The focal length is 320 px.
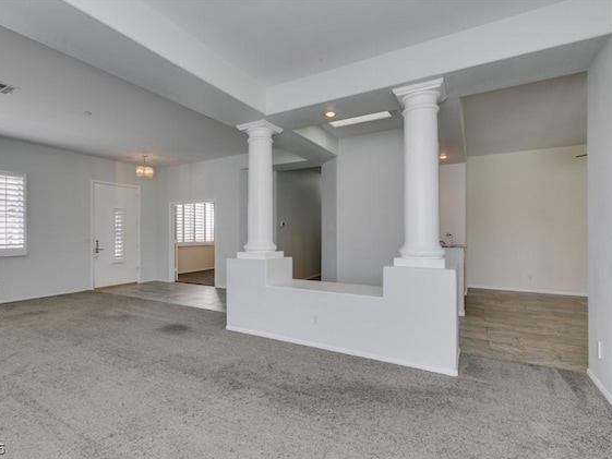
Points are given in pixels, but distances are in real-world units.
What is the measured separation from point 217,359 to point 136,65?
8.74 ft

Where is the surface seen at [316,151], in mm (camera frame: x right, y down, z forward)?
(166, -1278, 5226)

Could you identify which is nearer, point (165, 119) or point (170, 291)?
point (165, 119)

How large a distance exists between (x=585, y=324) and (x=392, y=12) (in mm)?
4530

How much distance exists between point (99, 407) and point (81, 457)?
538mm

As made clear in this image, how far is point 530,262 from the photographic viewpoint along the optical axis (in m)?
6.64

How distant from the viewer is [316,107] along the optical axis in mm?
3450

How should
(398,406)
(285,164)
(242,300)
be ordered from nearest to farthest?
1. (398,406)
2. (242,300)
3. (285,164)

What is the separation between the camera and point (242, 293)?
3924 millimetres

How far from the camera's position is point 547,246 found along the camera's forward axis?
21.4ft

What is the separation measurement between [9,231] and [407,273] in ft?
21.3

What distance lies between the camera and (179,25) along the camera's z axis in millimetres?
2530

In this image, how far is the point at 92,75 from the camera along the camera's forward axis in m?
3.25

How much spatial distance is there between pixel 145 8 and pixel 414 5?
6.43ft

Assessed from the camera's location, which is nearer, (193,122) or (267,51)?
(267,51)

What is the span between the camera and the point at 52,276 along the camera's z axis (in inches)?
235

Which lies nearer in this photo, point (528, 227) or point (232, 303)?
point (232, 303)

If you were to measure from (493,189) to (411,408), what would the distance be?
604 centimetres

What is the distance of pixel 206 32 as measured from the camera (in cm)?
263

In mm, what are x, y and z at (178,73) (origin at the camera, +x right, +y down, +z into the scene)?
(-1079, -1313, 2650)

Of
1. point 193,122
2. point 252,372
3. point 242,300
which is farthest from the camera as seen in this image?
point 193,122

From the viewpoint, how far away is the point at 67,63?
3006 mm

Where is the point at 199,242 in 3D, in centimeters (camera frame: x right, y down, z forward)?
(-345, 42, 1012)
